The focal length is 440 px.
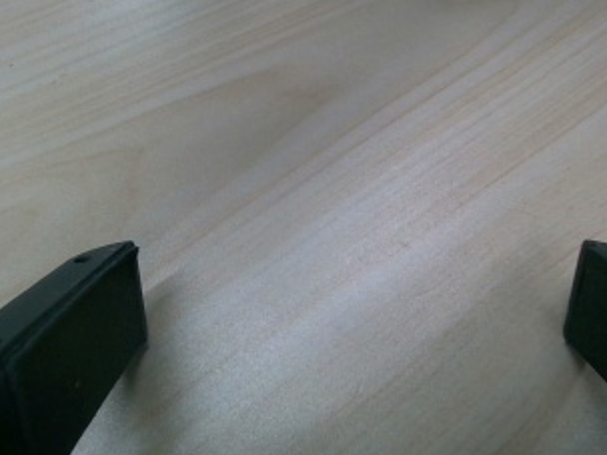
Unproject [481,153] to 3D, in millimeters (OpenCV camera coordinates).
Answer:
(49, -21, 119)

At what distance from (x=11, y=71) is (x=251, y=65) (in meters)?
0.075

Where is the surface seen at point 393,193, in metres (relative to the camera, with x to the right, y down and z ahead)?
(0.024, -0.009, 0.114)

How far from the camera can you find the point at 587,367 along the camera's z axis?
0.094m

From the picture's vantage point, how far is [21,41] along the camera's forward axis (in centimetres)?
14.1

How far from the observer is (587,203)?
0.112 m

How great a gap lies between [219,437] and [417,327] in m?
0.049

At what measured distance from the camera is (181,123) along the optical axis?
0.125m

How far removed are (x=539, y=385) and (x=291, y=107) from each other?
0.095m

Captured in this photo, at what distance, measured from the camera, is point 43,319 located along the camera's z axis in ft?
0.201

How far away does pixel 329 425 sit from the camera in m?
0.090

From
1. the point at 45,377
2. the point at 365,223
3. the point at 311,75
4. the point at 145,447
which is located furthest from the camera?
the point at 311,75

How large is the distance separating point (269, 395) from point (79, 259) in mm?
47

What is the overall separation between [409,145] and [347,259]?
3.9 cm

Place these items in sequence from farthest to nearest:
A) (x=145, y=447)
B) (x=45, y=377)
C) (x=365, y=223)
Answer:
(x=365, y=223), (x=145, y=447), (x=45, y=377)

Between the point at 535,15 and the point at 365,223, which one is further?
the point at 535,15

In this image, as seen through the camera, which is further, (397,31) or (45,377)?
(397,31)

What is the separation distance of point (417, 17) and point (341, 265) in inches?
3.65

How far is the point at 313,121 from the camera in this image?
4.91 inches

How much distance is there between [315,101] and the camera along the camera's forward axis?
0.128 metres

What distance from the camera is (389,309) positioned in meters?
0.101

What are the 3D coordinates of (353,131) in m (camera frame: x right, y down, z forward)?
(0.014, -0.027, 0.123)
